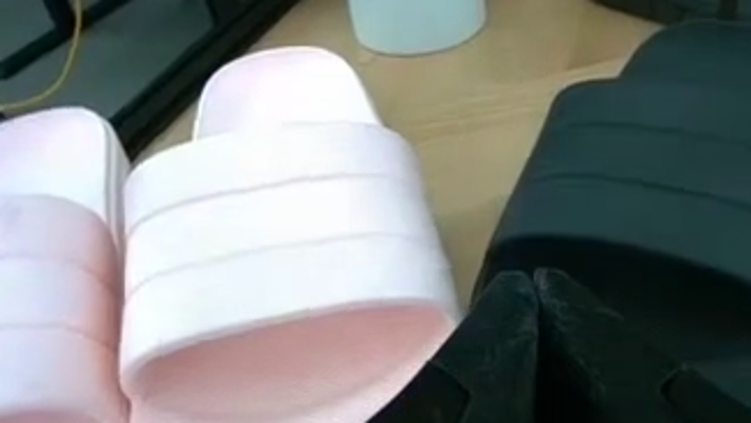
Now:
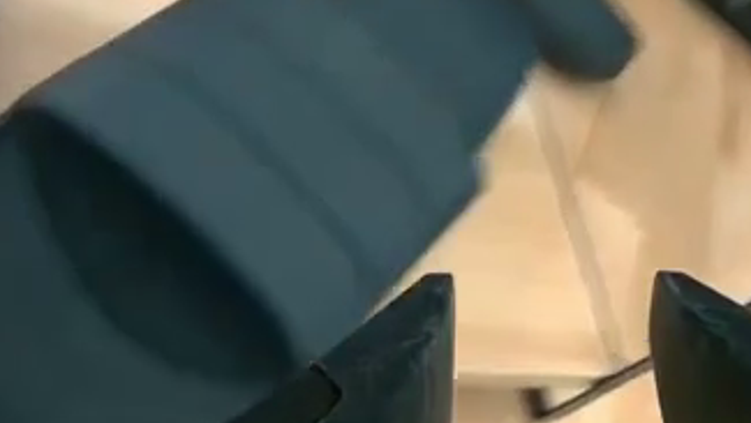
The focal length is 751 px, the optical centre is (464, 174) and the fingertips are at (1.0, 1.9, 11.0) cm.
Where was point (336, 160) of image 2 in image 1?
[705, 164]
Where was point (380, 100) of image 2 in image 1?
[706, 114]
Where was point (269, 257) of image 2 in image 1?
[706, 242]
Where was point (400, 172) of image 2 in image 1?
out of view
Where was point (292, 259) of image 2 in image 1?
[721, 236]
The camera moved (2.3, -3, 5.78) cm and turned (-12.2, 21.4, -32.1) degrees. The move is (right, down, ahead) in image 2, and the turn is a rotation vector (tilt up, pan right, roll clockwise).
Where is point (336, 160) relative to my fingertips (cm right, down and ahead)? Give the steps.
In image 1: (705, 164)
Lens distortion: small
Without the rotation = (705, 164) rotated by (12.2, -21.4, 32.1) degrees = (444, 63)
Parallax in x = 444 - 336 = 108 px
Pixels from centre = 444 - 464 = -20 px
Depth = (focal length × move right - pixels from centre × move ahead) / parallax = (751 × 2.3 - (-20) × 5.78) / 108 = (1727.3 - (-115.6)) / 108 = 1842.9 / 108 = 17.1 cm
Right of the camera = (x - centre x) × depth / focal length = (336 - 464) × 17.1 / 751 = -2.9 cm
Down from the camera = (y - centre y) × depth / focal length = (160 - 174) × 17.1 / 751 = -0.3 cm
From the fingertips = (right, down, depth) - fingertips = (-2.9, -0.3, 17.1) - (1.0, 1.9, 11.0) = (-3.9, -2.2, 6.1) cm
Would the fingertips close on that exact spot? no
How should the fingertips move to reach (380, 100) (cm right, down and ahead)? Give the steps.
In image 1: (706, 114)
Lens distortion: small
Without the rotation = (706, 114) rotated by (12.2, -21.4, 32.1) degrees = (472, 22)
Parallax in x = 472 - 380 = 92 px
Pixels from centre = 472 - 464 = 8 px
Depth = (focal length × move right - pixels from centre × move ahead) / parallax = (751 × 2.3 - 8 × 5.78) / 92 = (1727.3 - 46.24) / 92 = 1681.06 / 92 = 18.3 cm
Right of the camera = (x - centre x) × depth / focal length = (380 - 464) × 18.3 / 751 = -2.0 cm
Down from the camera = (y - centre y) × depth / focal length = (100 - 174) × 18.3 / 751 = -1.8 cm
From the fingertips = (right, down, depth) - fingertips = (-2.0, -1.8, 18.3) - (1.0, 1.9, 11.0) = (-3.0, -3.7, 7.3) cm
Would the fingertips close on that exact spot? no
